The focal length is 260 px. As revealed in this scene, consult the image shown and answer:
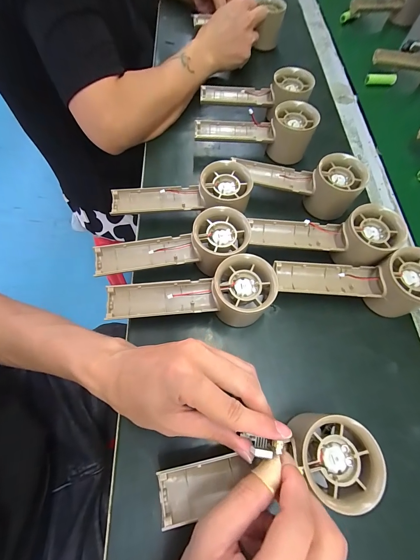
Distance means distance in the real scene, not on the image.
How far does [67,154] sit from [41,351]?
0.46 m

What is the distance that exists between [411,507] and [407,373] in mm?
108

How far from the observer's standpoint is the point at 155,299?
25.6 centimetres

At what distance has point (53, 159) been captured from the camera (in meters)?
0.55

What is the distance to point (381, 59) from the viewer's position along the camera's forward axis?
1.478 feet

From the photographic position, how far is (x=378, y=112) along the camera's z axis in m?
0.53

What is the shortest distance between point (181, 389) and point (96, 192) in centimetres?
59.2

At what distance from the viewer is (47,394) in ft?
1.23

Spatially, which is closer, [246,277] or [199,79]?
[246,277]

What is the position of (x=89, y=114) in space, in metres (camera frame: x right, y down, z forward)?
(-0.145, -0.199, 0.314)

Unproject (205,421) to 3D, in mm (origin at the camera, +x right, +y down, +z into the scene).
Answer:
(-3, 99, 182)

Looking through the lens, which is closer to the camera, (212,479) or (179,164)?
(212,479)

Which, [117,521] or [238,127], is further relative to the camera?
[238,127]

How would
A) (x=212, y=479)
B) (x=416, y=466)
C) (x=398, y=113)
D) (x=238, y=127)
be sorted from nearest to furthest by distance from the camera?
(x=212, y=479) → (x=416, y=466) → (x=238, y=127) → (x=398, y=113)

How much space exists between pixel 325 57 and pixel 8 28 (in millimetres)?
512

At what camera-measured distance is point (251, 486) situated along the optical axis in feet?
0.53

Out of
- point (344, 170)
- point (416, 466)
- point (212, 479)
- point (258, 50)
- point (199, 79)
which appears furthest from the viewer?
point (258, 50)

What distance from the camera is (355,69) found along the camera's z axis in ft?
2.17

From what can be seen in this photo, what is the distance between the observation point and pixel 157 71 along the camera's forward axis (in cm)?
34.8

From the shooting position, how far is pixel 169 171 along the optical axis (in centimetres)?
40.2

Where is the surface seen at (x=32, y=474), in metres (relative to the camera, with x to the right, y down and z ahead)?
(-0.200, 0.218, 0.294)

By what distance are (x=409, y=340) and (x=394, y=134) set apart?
501 mm

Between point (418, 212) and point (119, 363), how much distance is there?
1.573 ft
